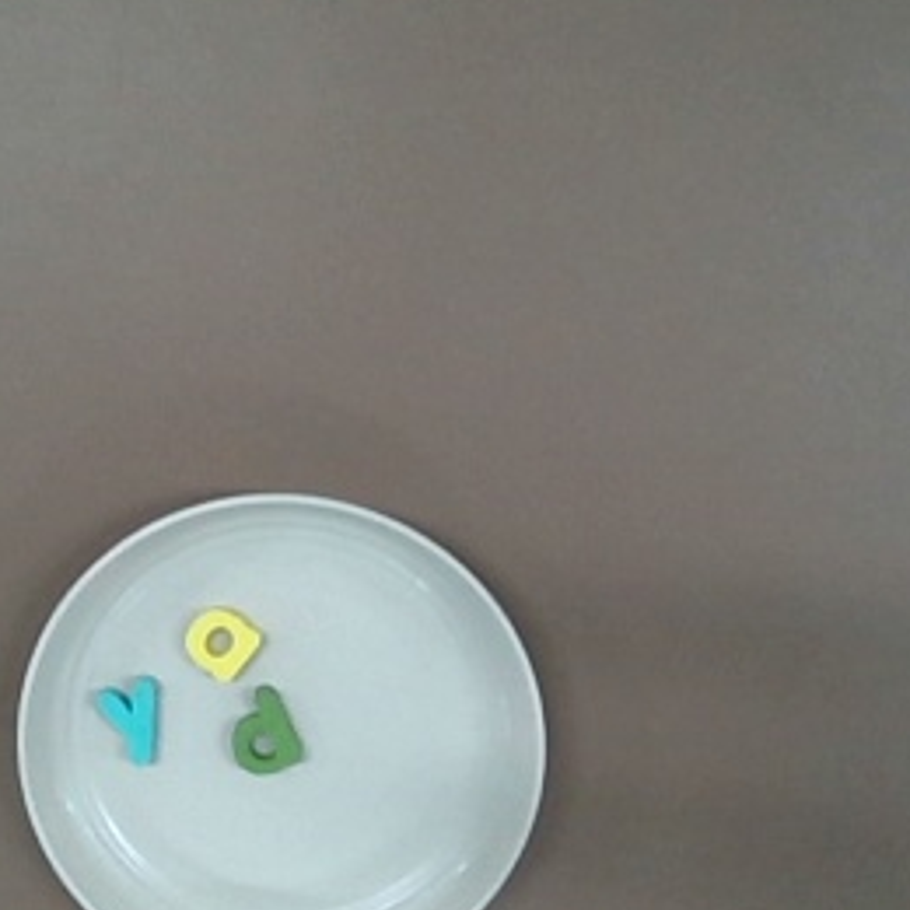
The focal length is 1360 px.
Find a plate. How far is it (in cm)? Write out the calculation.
Pixel: (260, 869)
Endpoints: (19, 743), (544, 743)
Apparent span = 544 - 19 = 525 px
Actual span ≈ 19.9 cm
Distance from the camera = focal length × actual span / apparent span = 1360 × 19.9 / 525 = 51.6 cm
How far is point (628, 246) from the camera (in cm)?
49.2
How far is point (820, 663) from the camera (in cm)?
52.2
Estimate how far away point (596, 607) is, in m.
0.520
